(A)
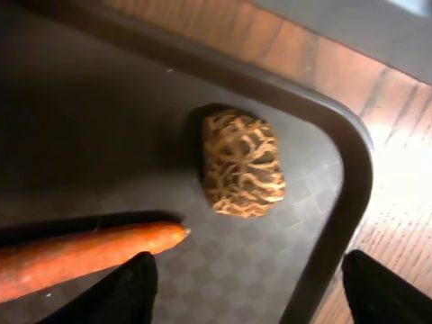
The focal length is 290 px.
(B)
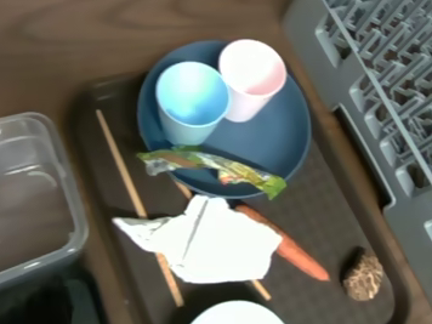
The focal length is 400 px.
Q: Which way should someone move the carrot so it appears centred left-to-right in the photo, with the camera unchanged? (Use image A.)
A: right
